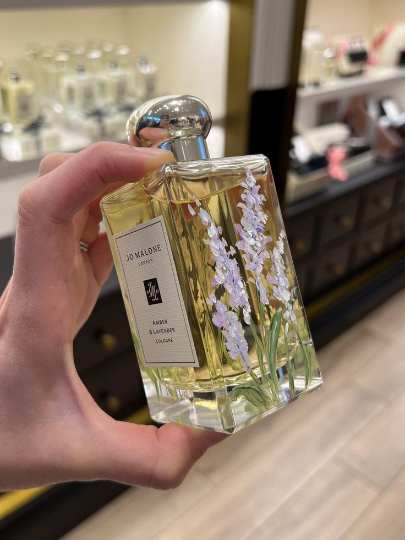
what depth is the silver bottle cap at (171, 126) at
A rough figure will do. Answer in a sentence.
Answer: Looking through the camera, the silver bottle cap at (171, 126) is about 0.27m away.
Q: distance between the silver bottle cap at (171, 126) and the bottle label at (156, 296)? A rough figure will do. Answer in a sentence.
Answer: The straight-line distance between the silver bottle cap at (171, 126) and the bottle label at (156, 296) is 0.07m.
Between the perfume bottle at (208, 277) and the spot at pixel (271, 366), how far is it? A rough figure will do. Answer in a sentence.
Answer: From the spot at pixel (271, 366) to the perfume bottle at (208, 277) it is 0.05m.
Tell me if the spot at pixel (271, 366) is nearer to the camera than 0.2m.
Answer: No.
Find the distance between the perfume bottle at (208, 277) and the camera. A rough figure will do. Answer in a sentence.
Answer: In camera coordinates, the perfume bottle at (208, 277) has a depth of 0.28m.
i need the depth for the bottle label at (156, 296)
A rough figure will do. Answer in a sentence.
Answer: Along the camera's viewing axis, the bottle label at (156, 296) is 0.29m out.
